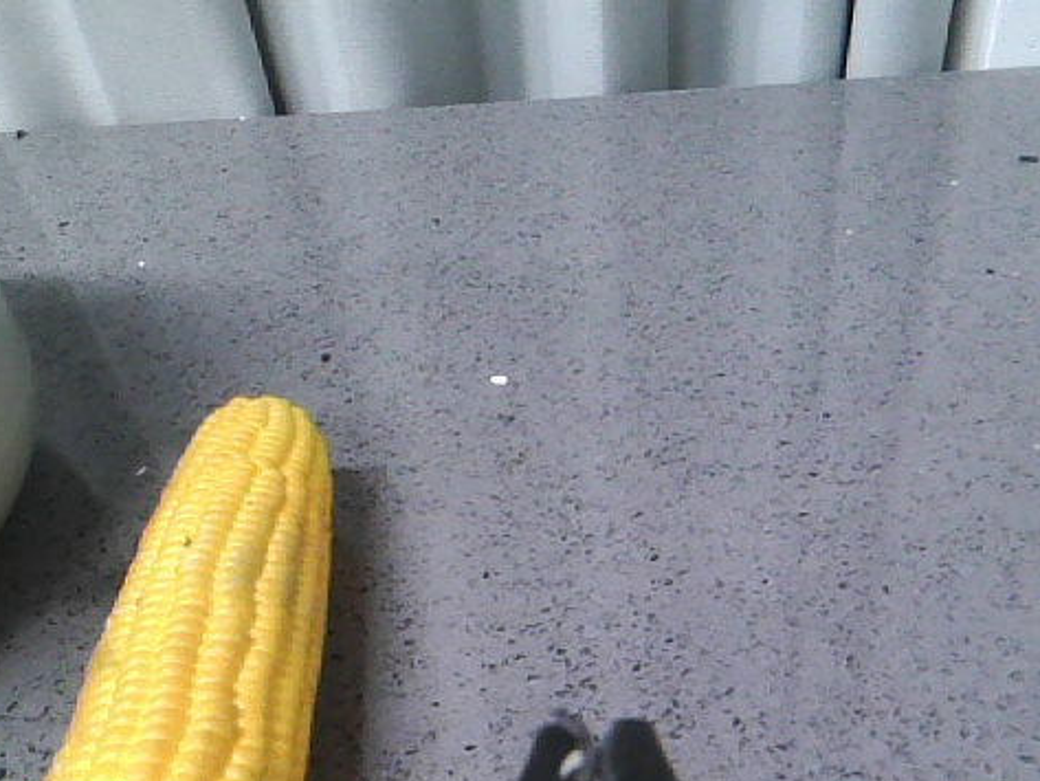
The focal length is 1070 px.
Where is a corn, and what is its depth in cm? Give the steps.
Pixel: (192, 683)
Edge pixels: (93, 654), (314, 712)
Span in the image = sqrt((314 - 93)**2 + (712 - 654)**2) = 228 px
Physical span ~ 4.8 cm
Distance = focal length * physical span / span in the image = 1070 * 4.8 / 228 = 22.5 cm
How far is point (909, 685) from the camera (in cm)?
26.9
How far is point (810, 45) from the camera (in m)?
0.57
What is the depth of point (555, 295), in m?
0.42
